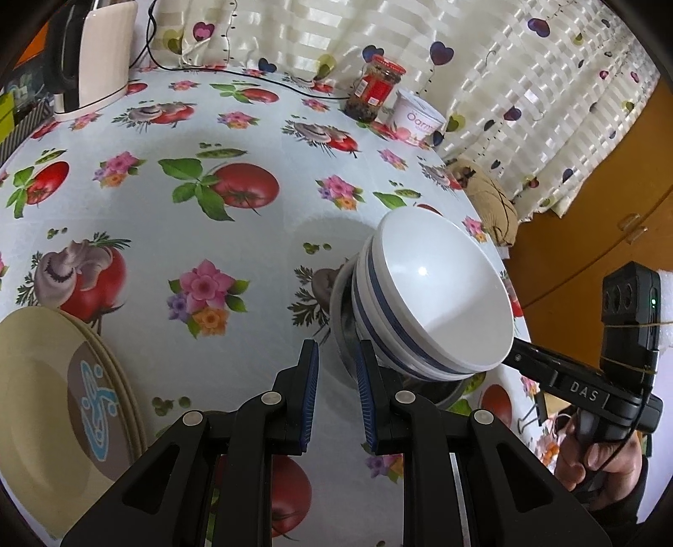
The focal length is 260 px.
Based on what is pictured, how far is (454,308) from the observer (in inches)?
6.95

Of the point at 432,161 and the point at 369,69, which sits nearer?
the point at 369,69

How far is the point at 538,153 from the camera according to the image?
1.972ft

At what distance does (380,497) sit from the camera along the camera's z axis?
13.6 centimetres

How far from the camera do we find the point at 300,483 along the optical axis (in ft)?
0.413

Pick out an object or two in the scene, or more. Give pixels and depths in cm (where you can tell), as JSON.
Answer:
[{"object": "yogurt tub", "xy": [418, 118], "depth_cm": 39.4}, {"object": "red-lidded jar", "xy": [374, 92], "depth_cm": 35.9}, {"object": "kettle", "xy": [97, 55]}, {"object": "steel bowl", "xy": [343, 332]}]

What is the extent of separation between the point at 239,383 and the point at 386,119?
20.69 inches

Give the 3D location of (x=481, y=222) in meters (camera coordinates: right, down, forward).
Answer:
(0.250, -0.102, 0.383)

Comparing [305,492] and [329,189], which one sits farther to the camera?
[329,189]

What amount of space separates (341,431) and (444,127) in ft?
2.076

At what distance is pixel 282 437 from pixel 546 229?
3.596 feet

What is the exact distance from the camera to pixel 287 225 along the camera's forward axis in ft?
0.721

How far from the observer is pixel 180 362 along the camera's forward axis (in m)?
0.134

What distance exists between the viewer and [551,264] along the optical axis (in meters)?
0.725

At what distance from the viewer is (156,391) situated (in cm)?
11.8

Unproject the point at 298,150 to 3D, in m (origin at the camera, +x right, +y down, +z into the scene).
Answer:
(-0.044, -0.161, 0.285)

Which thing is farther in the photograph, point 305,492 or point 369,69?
point 369,69

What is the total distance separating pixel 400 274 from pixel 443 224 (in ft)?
0.159
